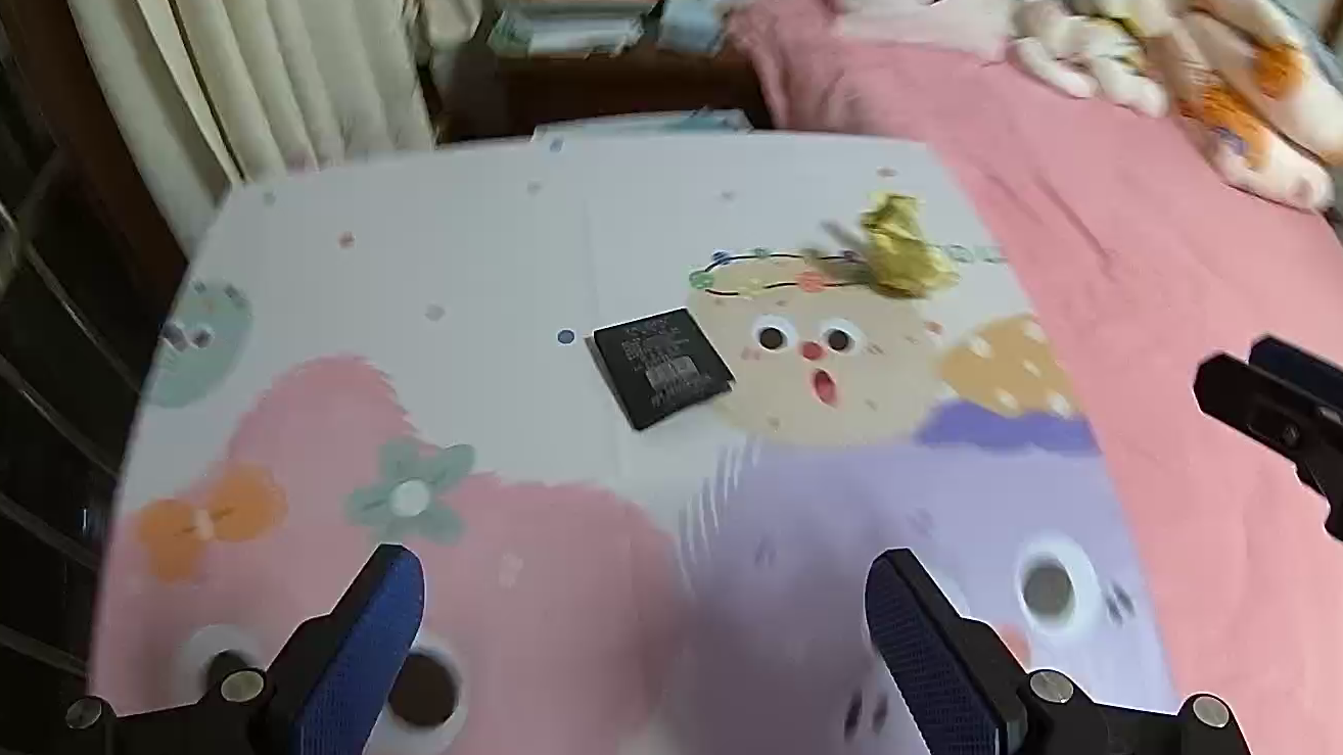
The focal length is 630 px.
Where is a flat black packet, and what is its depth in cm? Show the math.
Location: (662, 366)
Endpoints: (609, 387), (707, 338)
Size in the image = sqrt((707 - 609)**2 + (387 - 338)**2) = 110 px
True size ~ 7.1 cm
Depth = focal length * true size / size in the image = 630 * 7.1 / 110 = 40.7 cm
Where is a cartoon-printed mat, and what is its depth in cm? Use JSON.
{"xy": [432, 244], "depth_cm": 45.8}
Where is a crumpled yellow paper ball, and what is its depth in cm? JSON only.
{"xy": [902, 244], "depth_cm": 40.6}
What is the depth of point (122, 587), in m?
0.29
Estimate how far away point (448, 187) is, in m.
0.50
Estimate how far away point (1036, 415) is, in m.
0.39
